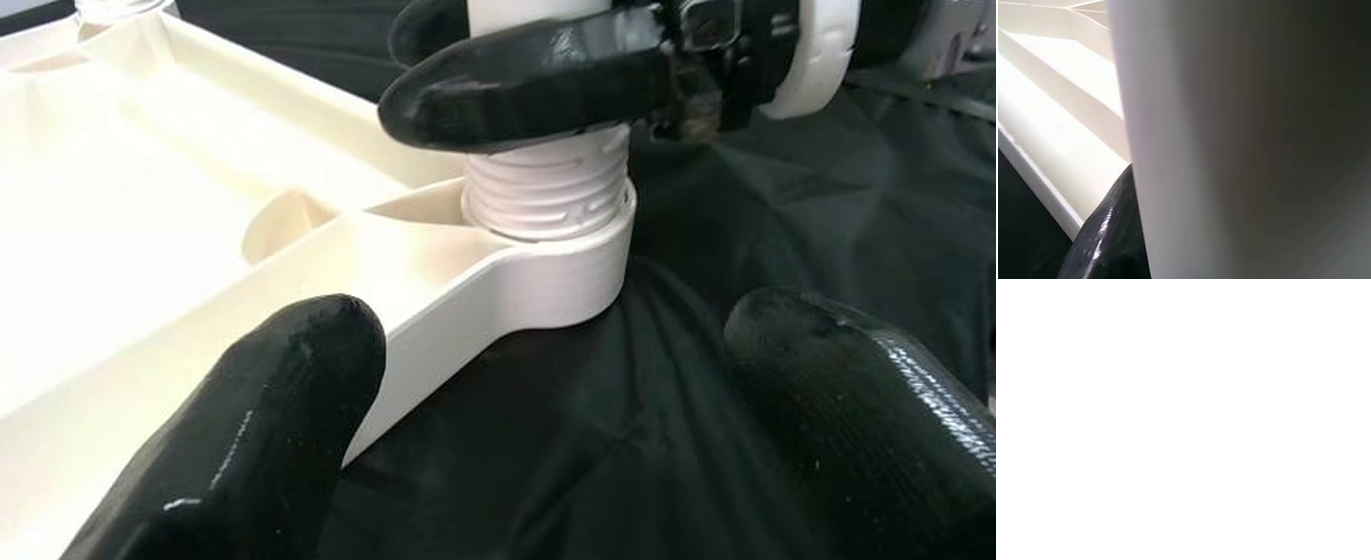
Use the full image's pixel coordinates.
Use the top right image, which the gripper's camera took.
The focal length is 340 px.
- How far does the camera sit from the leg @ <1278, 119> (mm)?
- 48 millimetres
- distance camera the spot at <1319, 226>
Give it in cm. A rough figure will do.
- 6 centimetres
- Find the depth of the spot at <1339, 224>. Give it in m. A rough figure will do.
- 0.06 metres
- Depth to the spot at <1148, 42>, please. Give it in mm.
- 51 millimetres
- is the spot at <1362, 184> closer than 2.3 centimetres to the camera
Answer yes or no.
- no
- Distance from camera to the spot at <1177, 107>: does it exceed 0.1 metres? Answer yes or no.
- no
